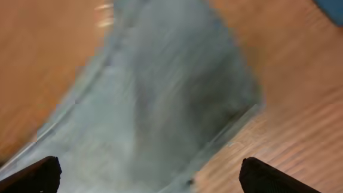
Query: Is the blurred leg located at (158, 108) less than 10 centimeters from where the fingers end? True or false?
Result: False.
